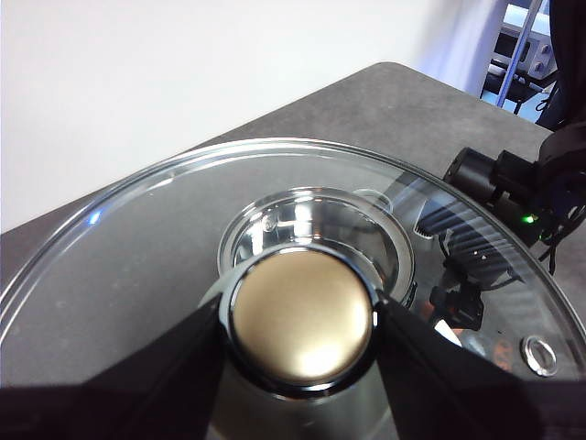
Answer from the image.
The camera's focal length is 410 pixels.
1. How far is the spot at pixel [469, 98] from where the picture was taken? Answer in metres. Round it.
1.01 m
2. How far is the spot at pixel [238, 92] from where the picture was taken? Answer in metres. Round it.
0.89 m
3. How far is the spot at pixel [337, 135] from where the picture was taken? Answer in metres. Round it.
0.91 m
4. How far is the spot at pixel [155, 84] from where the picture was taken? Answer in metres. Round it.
0.75 m
